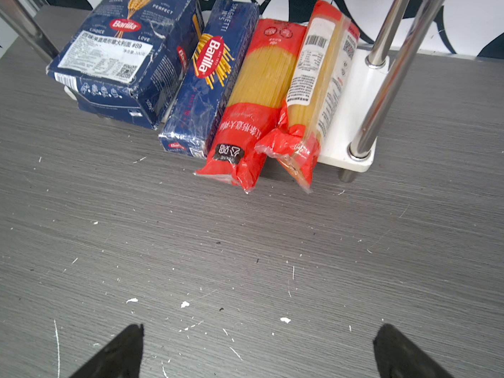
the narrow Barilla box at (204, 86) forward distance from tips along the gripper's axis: 28.8cm.
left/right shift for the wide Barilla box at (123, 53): Left 18.0cm.
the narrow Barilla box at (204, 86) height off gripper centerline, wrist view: Up 6.8cm.
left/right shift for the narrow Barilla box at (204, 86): Left 7.2cm.
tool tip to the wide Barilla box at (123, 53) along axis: 30.8cm.
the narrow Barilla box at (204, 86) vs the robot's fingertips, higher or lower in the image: Higher.
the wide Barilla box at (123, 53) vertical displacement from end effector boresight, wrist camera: Up 10.5cm.
